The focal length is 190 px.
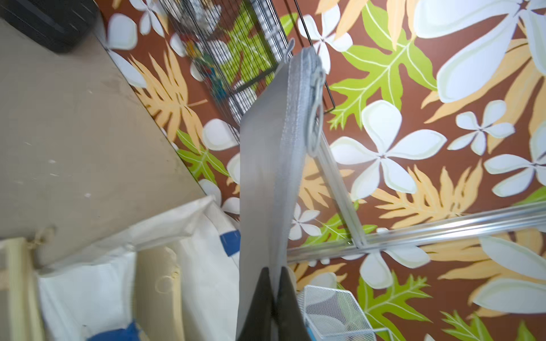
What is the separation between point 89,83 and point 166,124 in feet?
0.56

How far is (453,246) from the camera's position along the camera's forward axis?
43.9 centimetres

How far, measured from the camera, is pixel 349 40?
1.147 feet

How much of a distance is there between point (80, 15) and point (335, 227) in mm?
730

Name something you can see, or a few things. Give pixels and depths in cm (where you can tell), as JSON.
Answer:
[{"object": "pencil pouch", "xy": [266, 177]}, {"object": "canvas bag", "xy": [192, 230], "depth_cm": 24.9}]

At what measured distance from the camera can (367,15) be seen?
1.077 ft

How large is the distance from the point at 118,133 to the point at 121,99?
3.43 inches

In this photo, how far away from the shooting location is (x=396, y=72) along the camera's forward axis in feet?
1.16

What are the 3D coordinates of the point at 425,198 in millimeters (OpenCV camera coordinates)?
(364, 63, 452)

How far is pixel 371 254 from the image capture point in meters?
0.53

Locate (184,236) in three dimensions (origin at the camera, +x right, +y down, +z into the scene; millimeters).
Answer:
(-109, 78, 238)

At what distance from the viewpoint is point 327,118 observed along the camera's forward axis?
0.42 metres

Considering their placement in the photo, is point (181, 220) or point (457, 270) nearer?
point (181, 220)

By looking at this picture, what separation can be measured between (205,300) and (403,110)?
51.1 cm

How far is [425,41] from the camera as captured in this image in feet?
1.06

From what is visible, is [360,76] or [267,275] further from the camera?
[360,76]

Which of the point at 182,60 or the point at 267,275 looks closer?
the point at 267,275

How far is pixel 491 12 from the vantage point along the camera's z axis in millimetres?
291
